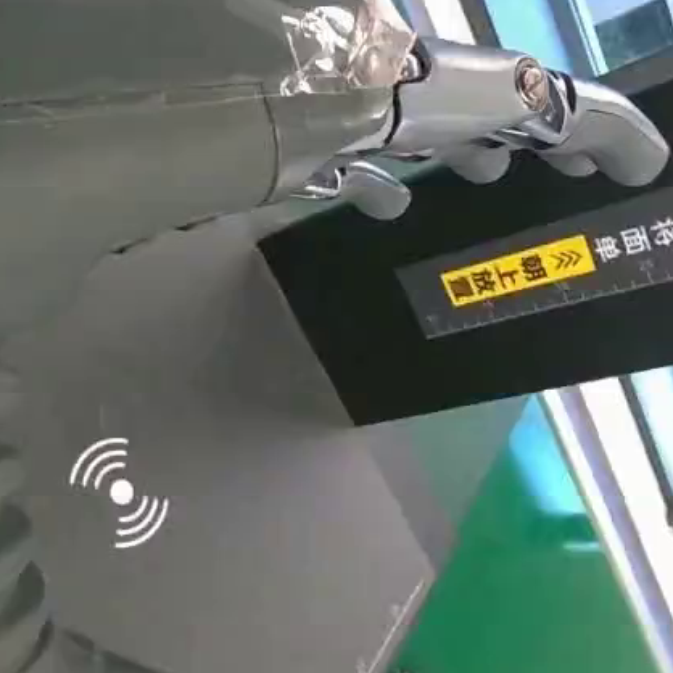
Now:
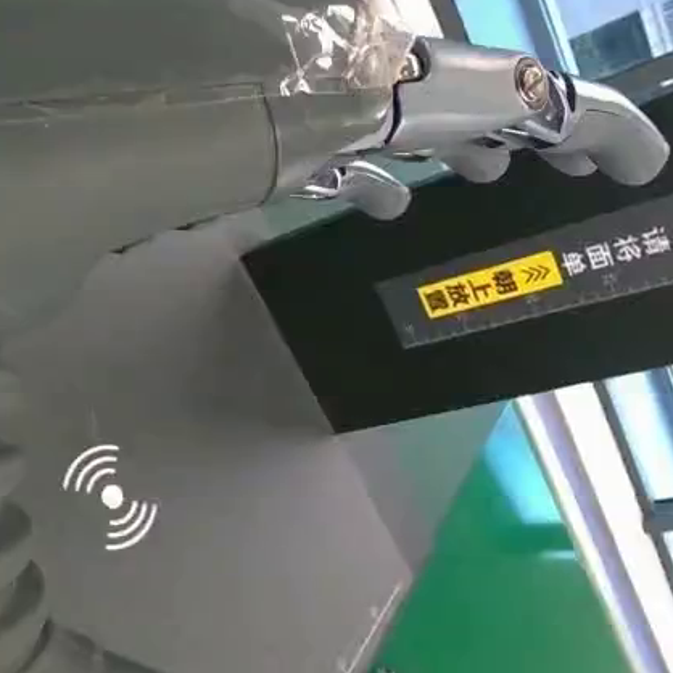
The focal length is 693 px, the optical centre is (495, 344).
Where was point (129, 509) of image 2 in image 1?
[139, 505]
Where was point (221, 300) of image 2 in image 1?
[235, 289]
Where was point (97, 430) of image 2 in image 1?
[104, 426]
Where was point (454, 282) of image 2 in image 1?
[480, 268]
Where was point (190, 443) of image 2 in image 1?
[204, 437]
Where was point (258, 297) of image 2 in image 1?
[275, 285]
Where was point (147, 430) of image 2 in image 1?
[157, 427]
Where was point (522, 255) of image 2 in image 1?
[552, 239]
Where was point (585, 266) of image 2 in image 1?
[619, 251]
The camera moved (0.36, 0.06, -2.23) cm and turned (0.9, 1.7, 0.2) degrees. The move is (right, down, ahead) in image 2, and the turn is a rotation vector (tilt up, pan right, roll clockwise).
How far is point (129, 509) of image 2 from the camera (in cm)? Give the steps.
Match in image 1: (139, 505)
Lens distortion: small
With the camera's turn undone = (139, 505) rotated by (-0.9, -1.7, -0.2) degrees = (112, 520)
Shift in x = 112 - 129 = -17 px
Pixels from centre = 112 - 495 = -383 px
Depth = (focal length * move right - pixels from centre * move ahead) / shift = (693 * 0.36 - (-383) * (-2.23)) / (-17) = (249.48 - 854.09) / (-17) = -604.61 / (-17) = 35.6 cm
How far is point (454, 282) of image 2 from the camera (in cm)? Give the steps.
Match in image 1: (480, 268)
Lens distortion: small
With the camera's turn undone = (480, 268) rotated by (-0.9, -1.7, -0.2) degrees = (459, 279)
Shift in x = 459 - 454 = 5 px, too small to triangulate
Depth ≈ 42.1 cm
